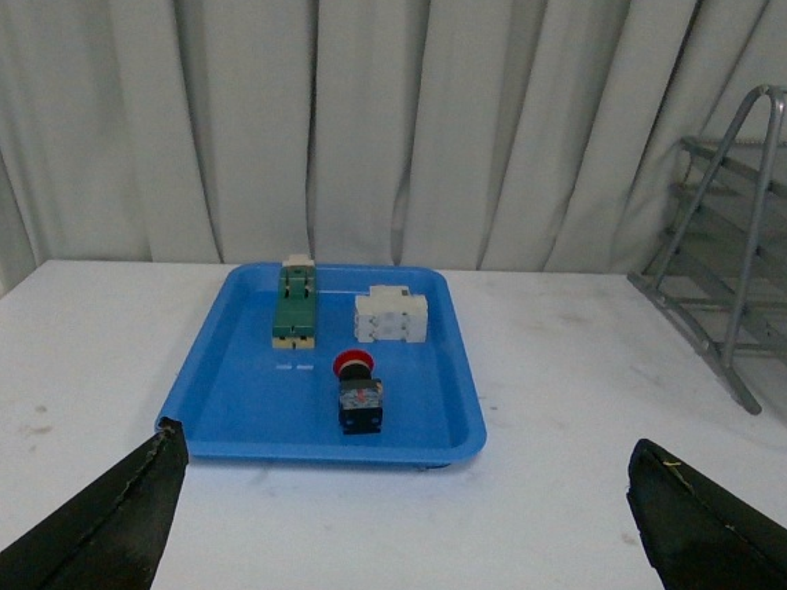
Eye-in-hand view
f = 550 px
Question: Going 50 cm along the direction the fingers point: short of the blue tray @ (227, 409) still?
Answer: no

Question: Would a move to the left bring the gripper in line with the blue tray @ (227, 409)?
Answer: yes

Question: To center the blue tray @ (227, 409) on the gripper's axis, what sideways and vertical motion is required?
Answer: left 11.8 cm, down 25.1 cm

